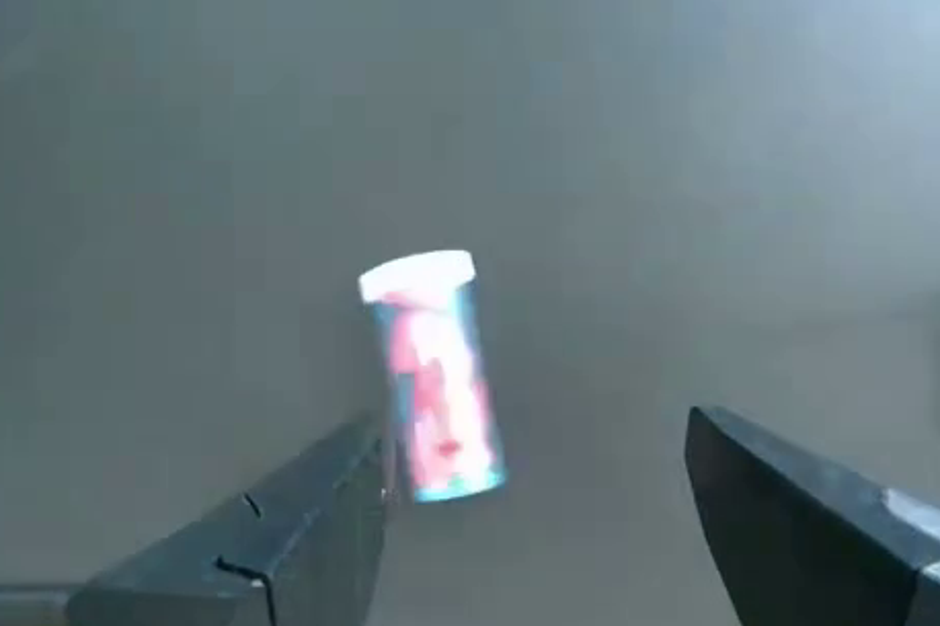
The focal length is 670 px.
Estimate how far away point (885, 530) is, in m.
0.07
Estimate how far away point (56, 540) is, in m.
0.18
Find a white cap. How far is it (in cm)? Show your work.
Pixel: (436, 271)
Edge pixels: (359, 284), (472, 265)
Size in pixels = sqrt((472 - 359)^2 + (284 - 265)^2) = 115 px
Actual size ≈ 3.0 cm
Distance from the camera = focal length * actual size / size in pixels = 670 * 3.0 / 115 = 17.5 cm
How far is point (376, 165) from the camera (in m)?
0.20
